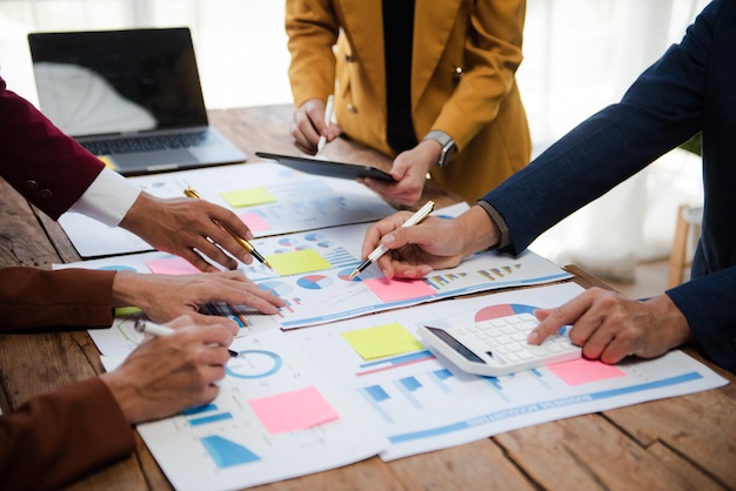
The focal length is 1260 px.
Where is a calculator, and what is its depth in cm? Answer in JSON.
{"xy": [499, 345], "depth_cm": 129.4}
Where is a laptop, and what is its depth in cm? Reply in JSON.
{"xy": [129, 98], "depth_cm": 193.0}
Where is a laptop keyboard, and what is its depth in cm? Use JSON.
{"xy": [148, 142], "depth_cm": 191.1}
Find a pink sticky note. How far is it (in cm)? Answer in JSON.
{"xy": [293, 410], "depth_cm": 120.1}
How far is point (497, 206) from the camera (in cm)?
155.2
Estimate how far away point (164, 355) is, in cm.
119.9
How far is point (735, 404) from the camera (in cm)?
124.7
